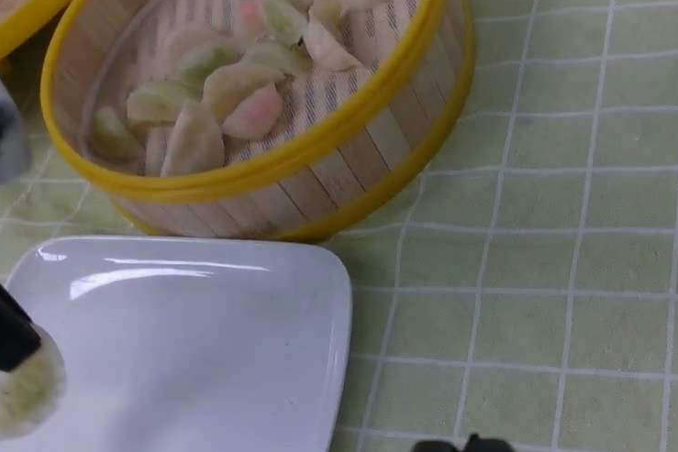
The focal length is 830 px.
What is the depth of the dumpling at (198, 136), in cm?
47.9
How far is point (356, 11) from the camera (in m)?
0.524
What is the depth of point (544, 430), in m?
0.385
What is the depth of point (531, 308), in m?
0.416
